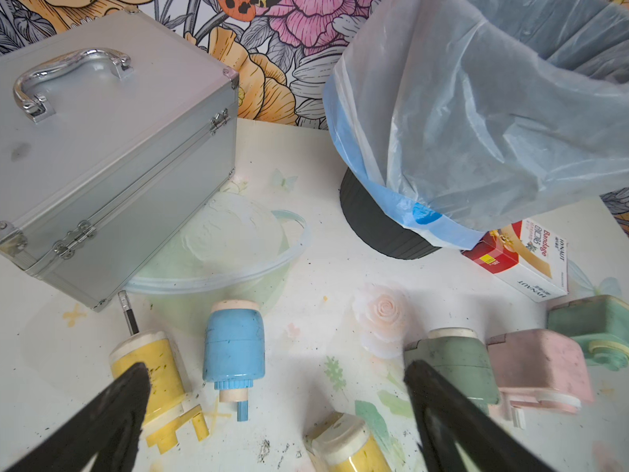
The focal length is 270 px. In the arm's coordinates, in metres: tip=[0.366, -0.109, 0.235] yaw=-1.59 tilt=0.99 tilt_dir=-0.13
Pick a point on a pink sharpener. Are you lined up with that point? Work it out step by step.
Pink sharpener: pixel (538, 362)
Going straight down, the gripper lands at: (251, 384)
Gap right in the image ~ 0.322 m
Gap up in the image ~ 0.019 m
Image right, in the arm's axes = (cos(yaw), sin(yaw)) = (cos(-1.59), sin(-1.59)) = (-0.019, -1.000)
Image up, in the arm's axes = (-sin(yaw), cos(yaw)) = (1.000, -0.019)
Move = gap right * image right + gap up * image up = 0.322 * (-0.019, -1.000) + 0.019 * (1.000, -0.019) = (0.013, -0.322) m
Target = tip + move = (0.366, -0.109) + (0.013, -0.322) = (0.379, -0.431) m
Distance to move = sqrt(0.013**2 + (-0.322)**2) = 0.322 m
Lined up (within 0.02 m)? 0.322 >= 0.02, so no
